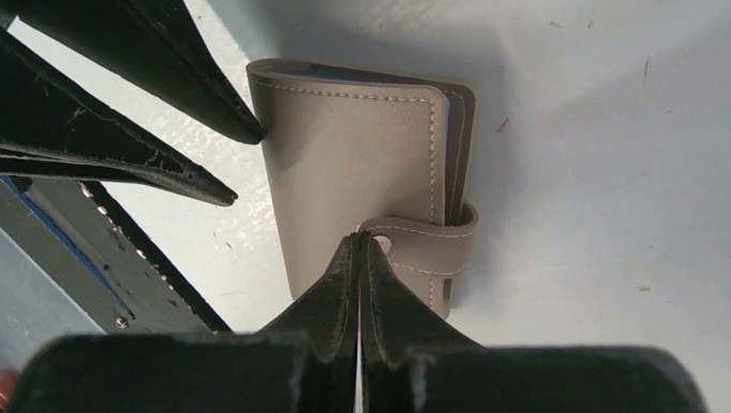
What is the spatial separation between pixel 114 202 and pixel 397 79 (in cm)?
19.5

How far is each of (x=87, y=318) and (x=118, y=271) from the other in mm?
92

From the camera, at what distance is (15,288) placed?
1.257ft

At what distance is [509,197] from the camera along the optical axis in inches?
6.26

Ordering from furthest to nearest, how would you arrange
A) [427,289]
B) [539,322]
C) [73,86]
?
[539,322] > [427,289] > [73,86]

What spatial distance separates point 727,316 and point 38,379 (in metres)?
0.19

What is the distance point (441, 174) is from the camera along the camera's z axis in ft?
0.44

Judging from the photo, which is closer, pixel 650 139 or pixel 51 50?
pixel 650 139

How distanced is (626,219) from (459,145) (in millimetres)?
60

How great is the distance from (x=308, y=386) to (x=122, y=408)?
1.4 centimetres

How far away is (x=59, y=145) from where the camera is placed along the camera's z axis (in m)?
0.10

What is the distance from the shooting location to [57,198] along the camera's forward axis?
0.28 m

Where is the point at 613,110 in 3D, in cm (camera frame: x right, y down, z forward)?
(7.0, -2.7, 13.0)

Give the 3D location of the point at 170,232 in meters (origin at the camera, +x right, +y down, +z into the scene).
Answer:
(-0.107, 0.014, 0.255)

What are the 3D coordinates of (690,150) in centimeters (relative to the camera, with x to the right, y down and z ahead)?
(9.1, -1.6, 12.8)

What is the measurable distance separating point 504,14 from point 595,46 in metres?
0.03

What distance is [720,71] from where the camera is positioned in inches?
4.52

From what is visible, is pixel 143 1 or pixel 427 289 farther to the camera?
pixel 427 289

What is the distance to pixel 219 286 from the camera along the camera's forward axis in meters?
0.27

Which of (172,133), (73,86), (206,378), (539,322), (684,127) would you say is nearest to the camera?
(206,378)

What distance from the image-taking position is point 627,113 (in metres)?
0.13

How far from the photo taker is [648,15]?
0.375ft

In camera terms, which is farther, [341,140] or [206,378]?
[341,140]
